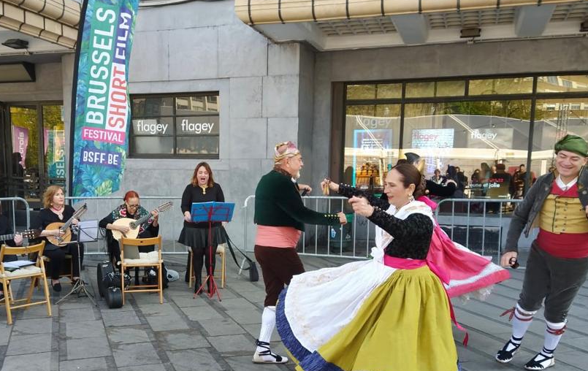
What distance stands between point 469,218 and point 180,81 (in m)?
6.08

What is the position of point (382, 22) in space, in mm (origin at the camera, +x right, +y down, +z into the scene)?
(1474, -2730, 8583)

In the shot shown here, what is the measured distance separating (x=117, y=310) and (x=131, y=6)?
4.80 meters

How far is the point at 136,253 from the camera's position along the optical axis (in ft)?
20.9

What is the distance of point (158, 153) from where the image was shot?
10.4 meters

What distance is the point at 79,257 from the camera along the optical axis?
6543 millimetres

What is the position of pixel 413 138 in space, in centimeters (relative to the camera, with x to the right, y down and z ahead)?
(235, -93, 1010)

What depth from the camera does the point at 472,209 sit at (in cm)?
951

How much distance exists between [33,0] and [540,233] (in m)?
7.87

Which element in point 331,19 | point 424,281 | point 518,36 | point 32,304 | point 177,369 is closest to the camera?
point 424,281

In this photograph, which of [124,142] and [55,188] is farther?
[124,142]

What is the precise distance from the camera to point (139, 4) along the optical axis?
988 cm

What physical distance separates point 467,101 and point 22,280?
821cm

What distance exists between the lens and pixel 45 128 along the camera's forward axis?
1211 centimetres

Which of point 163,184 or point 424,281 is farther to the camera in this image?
point 163,184

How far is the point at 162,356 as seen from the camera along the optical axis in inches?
173

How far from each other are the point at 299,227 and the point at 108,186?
4952mm

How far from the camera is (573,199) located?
408cm

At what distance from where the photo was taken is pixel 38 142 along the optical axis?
12.2 metres

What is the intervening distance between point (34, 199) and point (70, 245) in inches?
269

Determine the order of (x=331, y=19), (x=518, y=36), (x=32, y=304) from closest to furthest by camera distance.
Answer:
(x=32, y=304) → (x=331, y=19) → (x=518, y=36)

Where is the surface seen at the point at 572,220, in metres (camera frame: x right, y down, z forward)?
(2.20, 0.28, 4.07)

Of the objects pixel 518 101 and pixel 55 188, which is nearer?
pixel 55 188
